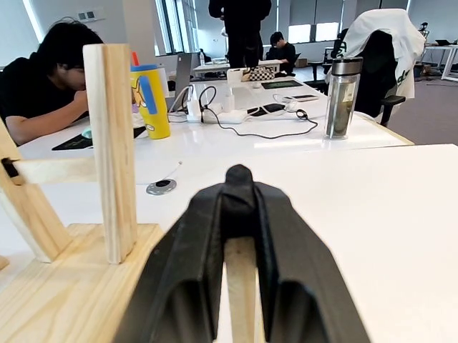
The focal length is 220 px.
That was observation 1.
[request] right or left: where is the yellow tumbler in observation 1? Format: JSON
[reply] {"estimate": "left"}
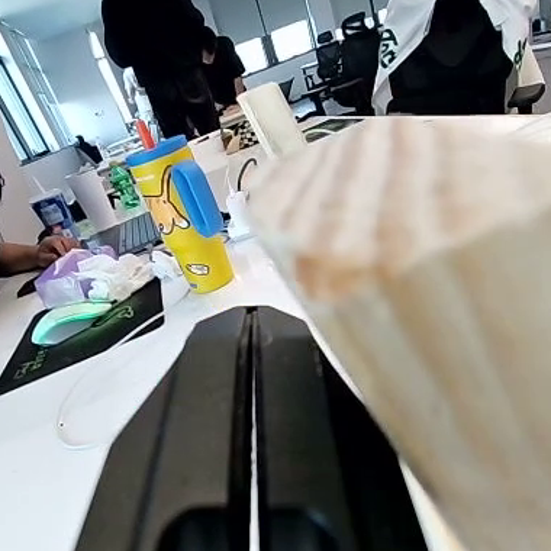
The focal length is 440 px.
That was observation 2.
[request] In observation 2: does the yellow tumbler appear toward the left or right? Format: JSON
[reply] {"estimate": "left"}
